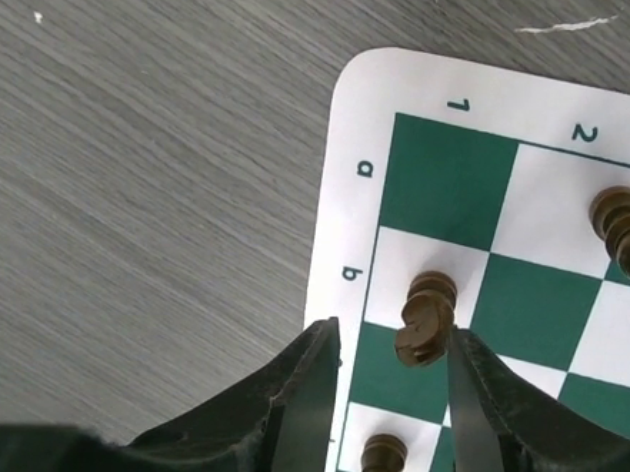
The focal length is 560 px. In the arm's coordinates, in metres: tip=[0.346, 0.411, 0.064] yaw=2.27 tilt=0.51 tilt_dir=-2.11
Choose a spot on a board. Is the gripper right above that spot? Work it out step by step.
Board: pixel (466, 168)
Spot straight below the gripper: (411, 281)
Error right in the picture ≈ 0.015 m
Error up in the picture ≈ 0.037 m
Picture right, in the arm's axes = (cos(yaw), sin(yaw)) = (cos(2.27), sin(2.27)) = (-0.644, 0.765)
Picture up, in the arm's axes = (-sin(yaw), cos(yaw)) = (-0.765, -0.644)
Move = error right * picture right + error up * picture up = 0.015 * (-0.644, 0.765) + 0.037 * (-0.765, -0.644) = (-0.038, -0.012) m
Goal = tip + move = (0.346, 0.411) + (-0.038, -0.012) = (0.308, 0.399) m
Distance to move = sqrt((-0.038)^2 + (-0.012)^2) = 0.040 m
Lined up (within 0.02 m)? 0.040 >= 0.02, so no
